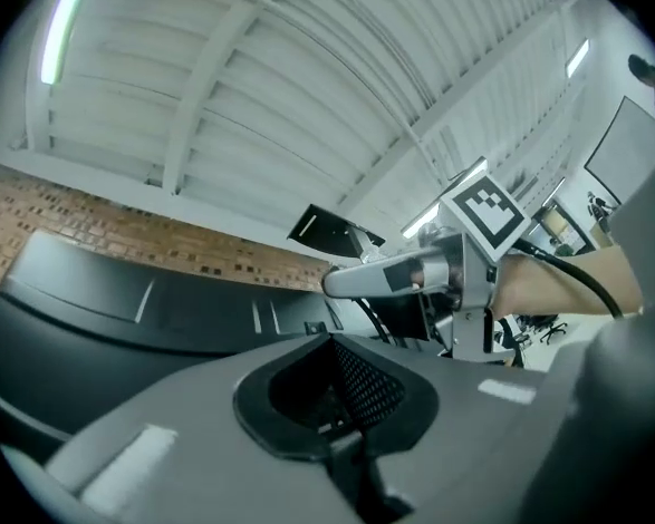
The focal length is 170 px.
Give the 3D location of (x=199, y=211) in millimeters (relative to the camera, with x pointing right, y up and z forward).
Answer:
(-961, 375, 1050)

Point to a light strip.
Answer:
[63,30]

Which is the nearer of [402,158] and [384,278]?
[384,278]

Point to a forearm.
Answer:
(565, 292)

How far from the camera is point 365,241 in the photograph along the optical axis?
335mm

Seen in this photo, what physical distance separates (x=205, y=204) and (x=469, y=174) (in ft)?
7.742

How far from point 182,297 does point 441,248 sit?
298mm

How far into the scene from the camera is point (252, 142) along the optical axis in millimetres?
1017

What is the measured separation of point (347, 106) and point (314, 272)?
4.423ft

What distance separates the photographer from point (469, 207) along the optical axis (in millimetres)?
104

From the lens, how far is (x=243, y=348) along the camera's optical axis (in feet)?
0.610

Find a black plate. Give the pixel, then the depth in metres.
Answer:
(323, 229), 0.372 metres

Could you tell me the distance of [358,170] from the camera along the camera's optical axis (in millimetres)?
1445

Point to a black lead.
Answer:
(584, 277)

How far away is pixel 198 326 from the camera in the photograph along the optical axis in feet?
0.562

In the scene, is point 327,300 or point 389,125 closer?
point 327,300

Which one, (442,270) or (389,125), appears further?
(389,125)

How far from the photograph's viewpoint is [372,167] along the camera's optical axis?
4.725 ft

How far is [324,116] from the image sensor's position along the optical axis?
0.999 meters

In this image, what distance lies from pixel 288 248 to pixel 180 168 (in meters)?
1.069

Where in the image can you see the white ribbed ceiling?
[302,74]

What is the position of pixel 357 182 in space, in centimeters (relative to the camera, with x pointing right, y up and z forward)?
(29.9, 78.9, 155.3)
